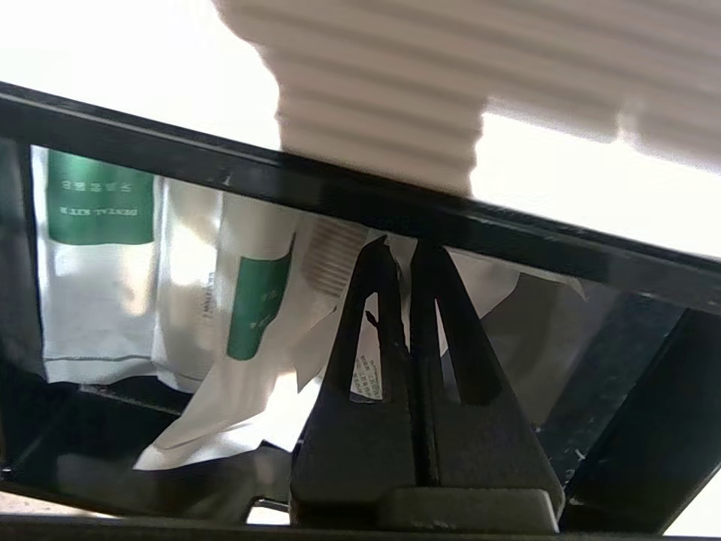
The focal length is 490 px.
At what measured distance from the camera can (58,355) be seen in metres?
0.161

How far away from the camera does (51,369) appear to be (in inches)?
6.45

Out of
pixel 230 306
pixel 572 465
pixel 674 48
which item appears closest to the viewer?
pixel 674 48

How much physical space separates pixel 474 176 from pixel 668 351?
115 mm

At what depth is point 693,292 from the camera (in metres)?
0.093

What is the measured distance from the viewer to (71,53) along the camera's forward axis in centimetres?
8.4

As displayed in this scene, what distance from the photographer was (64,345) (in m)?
0.160

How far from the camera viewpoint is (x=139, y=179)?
134 millimetres

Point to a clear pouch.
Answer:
(512, 301)

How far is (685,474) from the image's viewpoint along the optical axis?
0.460 feet

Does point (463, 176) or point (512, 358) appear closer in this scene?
point (463, 176)

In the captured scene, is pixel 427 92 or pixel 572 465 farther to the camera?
pixel 572 465

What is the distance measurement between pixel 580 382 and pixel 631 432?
0.023m

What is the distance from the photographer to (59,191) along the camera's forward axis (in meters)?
0.130

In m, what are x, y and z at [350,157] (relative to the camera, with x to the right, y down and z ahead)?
(-0.002, -0.020, 0.088)

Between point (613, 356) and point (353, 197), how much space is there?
12.4 centimetres

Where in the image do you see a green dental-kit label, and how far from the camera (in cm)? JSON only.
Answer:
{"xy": [100, 206], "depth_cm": 13.4}

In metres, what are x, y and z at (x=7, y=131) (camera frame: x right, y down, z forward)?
(-0.064, -0.025, 0.088)

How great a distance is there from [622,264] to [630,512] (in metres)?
0.114
